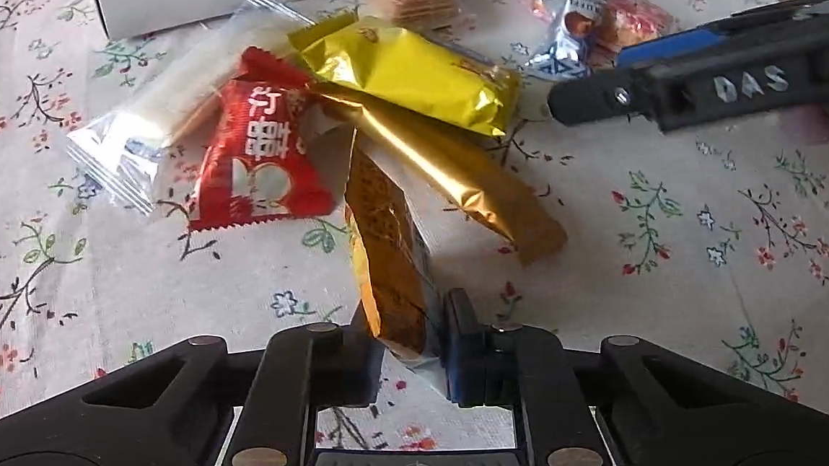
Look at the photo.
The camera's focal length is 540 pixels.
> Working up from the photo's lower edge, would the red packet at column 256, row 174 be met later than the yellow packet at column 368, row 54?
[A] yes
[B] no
[B] no
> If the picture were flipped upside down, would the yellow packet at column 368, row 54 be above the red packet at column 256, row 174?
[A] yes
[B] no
[B] no
